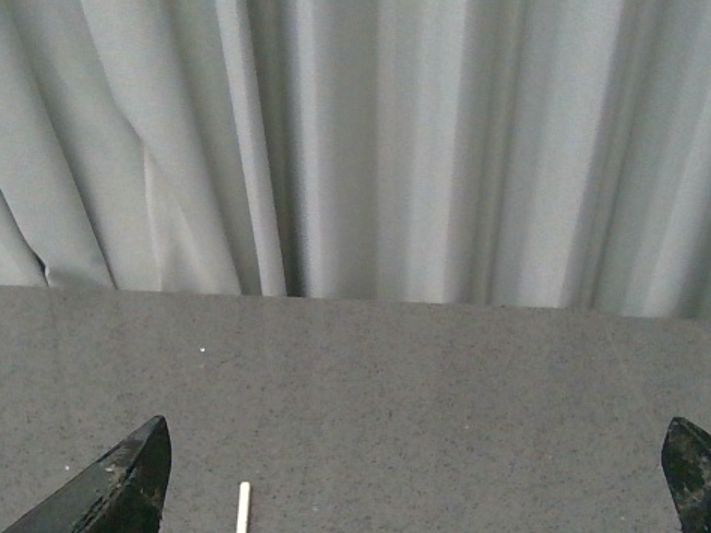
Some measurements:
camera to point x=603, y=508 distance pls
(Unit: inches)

16.8 in.

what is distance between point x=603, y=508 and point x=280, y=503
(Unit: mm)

237 mm.

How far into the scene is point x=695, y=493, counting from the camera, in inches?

3.5 in.

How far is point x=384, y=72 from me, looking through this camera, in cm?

60.4 cm.

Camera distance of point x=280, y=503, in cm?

43.2 cm.

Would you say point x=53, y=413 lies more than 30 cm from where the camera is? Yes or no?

Yes.

